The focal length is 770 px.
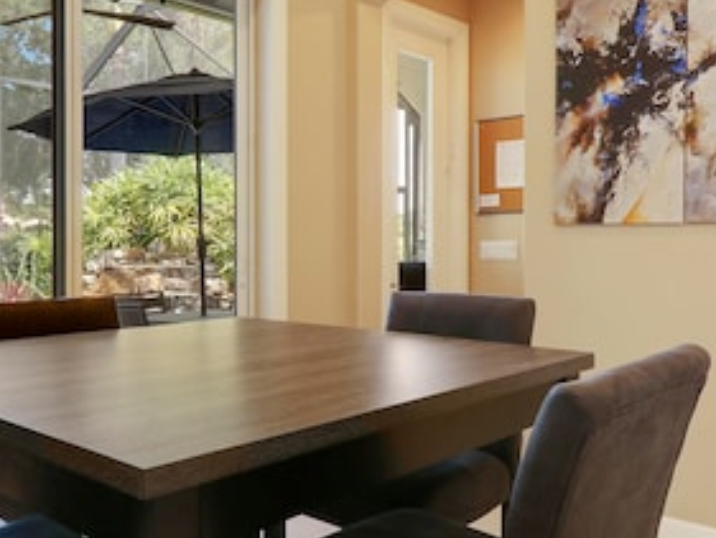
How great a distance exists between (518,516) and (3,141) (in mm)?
2477

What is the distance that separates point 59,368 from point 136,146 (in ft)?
6.47

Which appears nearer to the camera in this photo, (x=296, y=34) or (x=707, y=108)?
(x=707, y=108)

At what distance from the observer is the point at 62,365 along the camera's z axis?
150 cm

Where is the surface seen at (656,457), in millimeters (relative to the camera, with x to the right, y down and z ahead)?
(399, 253, 1067)

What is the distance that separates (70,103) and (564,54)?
1965 millimetres

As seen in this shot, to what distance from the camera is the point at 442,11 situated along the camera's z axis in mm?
4861

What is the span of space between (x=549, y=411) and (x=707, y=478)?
2.37m

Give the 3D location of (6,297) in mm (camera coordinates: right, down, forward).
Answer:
(-1294, 102, 2762)

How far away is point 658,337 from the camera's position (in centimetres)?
300

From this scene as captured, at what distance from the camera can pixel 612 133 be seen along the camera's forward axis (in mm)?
3034

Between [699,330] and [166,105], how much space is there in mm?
2366

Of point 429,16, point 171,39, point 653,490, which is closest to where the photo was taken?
point 653,490

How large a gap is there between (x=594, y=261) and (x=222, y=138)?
5.79 ft

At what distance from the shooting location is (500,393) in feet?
4.61

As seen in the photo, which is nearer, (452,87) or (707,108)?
(707,108)

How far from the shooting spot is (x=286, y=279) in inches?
143

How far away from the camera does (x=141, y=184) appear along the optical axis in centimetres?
330

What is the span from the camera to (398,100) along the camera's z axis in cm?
503

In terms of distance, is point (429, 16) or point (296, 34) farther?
point (429, 16)

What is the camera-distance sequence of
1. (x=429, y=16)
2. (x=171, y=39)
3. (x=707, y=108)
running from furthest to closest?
(x=429, y=16) > (x=171, y=39) > (x=707, y=108)

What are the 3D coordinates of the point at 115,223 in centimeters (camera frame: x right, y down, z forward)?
(-102, -19, 316)

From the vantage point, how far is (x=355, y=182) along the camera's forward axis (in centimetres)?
395
